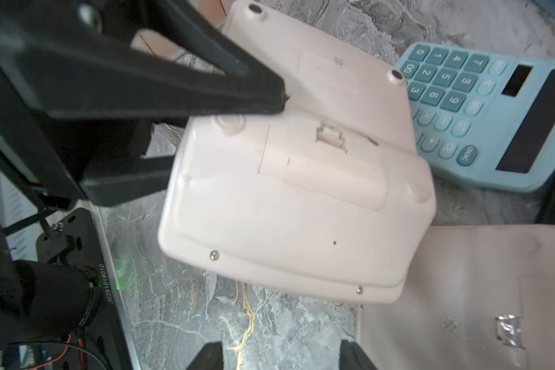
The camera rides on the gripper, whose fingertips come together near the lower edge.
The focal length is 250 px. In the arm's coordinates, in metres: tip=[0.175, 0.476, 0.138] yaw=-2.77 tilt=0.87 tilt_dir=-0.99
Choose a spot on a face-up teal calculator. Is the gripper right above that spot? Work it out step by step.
Face-up teal calculator: at (500, 111)
Spot straight below the gripper: (321, 336)
Error right in the image ≈ 0.155 m
Error up in the image ≈ 0.158 m
Image right, in the arm's axes = (cos(yaw), sin(yaw)) = (cos(-2.77), sin(-2.77)) = (-0.932, -0.363)
Image up, in the arm's axes = (-sin(yaw), cos(yaw)) = (0.363, -0.932)
Move = error right * image right + error up * image up = 0.155 * (-0.932, -0.363) + 0.158 * (0.363, -0.932) = (-0.087, -0.204) m
Target = tip + move = (0.175, 0.476) + (-0.087, -0.204) = (0.088, 0.272) m
Length of the move = sqrt((-0.087)^2 + (-0.204)^2) = 0.222 m
Lined up (within 0.02 m)? 0.222 >= 0.02, so no
